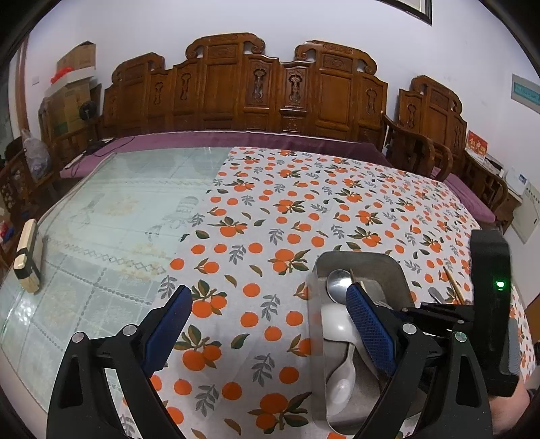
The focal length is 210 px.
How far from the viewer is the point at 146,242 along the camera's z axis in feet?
1.034

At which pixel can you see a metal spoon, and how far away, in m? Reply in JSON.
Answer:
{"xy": [339, 285], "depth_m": 0.252}

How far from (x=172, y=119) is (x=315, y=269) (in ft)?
4.599

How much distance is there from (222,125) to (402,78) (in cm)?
127.9

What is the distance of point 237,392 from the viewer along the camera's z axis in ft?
0.539

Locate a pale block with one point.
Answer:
(27, 256)

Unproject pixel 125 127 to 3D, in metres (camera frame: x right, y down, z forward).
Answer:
(-1.100, -0.780, 1.162)

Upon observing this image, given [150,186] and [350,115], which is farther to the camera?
[350,115]

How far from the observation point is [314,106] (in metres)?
1.074

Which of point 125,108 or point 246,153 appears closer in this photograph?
point 246,153

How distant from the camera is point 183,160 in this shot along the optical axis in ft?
1.812

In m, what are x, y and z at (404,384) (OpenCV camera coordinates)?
(0.042, 0.048, 0.041)

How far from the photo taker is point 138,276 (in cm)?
26.4

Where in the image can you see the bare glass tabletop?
[118,219]

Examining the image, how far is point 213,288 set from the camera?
0.260 meters

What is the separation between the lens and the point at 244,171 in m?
0.501

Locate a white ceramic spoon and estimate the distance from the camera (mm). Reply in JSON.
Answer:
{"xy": [344, 383], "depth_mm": 161}

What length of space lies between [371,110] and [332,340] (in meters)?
1.339

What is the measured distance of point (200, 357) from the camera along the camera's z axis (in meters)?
0.190

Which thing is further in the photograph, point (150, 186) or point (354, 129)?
point (354, 129)

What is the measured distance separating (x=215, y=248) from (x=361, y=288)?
0.247m

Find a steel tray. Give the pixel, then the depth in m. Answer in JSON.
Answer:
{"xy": [357, 258], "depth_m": 0.256}
